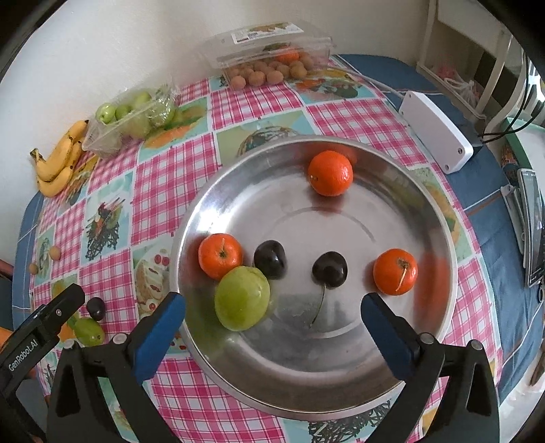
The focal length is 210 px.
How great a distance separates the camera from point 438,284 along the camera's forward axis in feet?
0.422

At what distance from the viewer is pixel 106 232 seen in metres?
0.216

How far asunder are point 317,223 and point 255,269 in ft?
0.239

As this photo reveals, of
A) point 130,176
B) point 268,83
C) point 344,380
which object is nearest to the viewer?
point 344,380

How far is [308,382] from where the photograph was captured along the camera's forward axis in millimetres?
131

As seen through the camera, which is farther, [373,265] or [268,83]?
[268,83]

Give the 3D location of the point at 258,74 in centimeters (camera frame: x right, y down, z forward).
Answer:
(-2.1, -25.1, 25.9)

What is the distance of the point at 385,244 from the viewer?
6.60 inches

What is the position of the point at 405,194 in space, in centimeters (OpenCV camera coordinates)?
(12.2, -3.7, 16.1)

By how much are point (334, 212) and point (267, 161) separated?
0.077 meters

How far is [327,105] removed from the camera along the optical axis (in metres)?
0.235

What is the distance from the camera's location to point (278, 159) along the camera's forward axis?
186 mm

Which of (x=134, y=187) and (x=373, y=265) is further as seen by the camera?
(x=134, y=187)

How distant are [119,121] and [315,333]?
36.6 centimetres

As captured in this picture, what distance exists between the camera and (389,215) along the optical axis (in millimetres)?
173

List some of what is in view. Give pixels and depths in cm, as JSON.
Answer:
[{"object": "white box", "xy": [435, 131], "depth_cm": 17.2}, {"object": "bowl", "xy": [357, 392], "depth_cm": 11.2}]

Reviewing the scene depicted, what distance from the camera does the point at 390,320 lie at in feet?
0.248

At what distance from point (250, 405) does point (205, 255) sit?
0.118 meters
